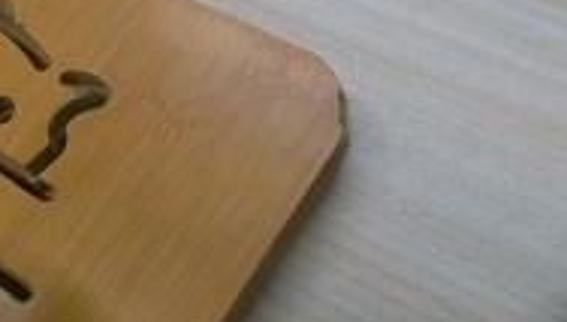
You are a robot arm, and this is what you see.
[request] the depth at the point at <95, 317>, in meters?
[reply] 0.089
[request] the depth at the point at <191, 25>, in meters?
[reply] 0.110
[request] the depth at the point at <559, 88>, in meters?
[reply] 0.120
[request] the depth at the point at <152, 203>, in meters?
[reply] 0.095
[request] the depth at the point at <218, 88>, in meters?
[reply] 0.115
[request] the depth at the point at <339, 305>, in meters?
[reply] 0.106
